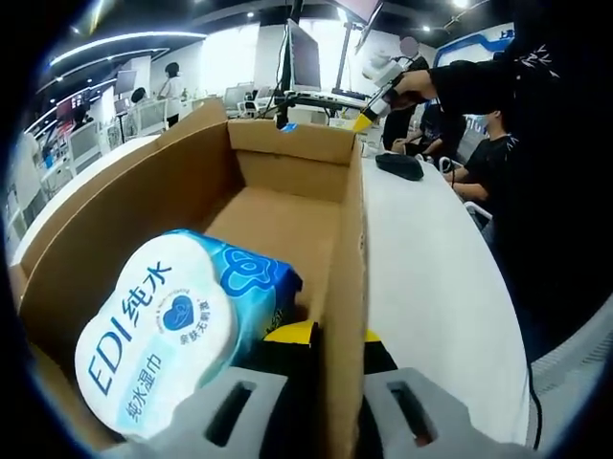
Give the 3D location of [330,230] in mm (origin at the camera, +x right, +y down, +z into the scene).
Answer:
(13, -2, 203)

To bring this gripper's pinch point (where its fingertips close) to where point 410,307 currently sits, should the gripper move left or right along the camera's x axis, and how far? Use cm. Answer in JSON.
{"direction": "right", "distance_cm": 7.8}

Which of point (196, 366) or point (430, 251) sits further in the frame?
point (430, 251)

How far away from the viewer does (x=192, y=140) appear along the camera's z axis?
151mm

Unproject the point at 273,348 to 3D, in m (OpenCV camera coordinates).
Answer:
(-0.019, 0.050, 0.075)

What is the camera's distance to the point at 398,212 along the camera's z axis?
0.248 m

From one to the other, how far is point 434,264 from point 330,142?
167 millimetres

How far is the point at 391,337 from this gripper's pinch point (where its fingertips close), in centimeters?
6.0

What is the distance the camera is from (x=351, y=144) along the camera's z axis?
195mm

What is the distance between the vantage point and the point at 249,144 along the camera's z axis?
207mm

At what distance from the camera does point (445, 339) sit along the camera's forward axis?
12.0cm

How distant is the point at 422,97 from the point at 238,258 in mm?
445

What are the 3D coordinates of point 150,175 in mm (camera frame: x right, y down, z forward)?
(-130, -45, 112)

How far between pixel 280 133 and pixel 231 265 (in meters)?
0.161

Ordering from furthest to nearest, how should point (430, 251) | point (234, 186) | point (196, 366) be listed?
point (234, 186) → point (430, 251) → point (196, 366)

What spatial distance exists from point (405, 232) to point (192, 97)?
458.3 centimetres

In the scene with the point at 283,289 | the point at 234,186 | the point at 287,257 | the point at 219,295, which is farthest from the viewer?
the point at 234,186

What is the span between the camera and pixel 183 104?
7.729 feet

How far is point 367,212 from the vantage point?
0.238 meters

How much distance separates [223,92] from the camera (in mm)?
3101

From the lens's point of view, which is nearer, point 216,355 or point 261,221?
point 216,355

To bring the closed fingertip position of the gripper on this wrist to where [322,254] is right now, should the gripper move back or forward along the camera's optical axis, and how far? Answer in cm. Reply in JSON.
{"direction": "forward", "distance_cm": 5.3}

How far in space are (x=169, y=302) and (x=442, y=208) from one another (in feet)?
1.120

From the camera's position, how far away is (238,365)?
6.0 cm

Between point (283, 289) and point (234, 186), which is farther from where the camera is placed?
point (234, 186)

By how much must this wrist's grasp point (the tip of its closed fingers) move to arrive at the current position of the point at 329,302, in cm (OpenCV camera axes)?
(1.0, -0.6, 0.0)
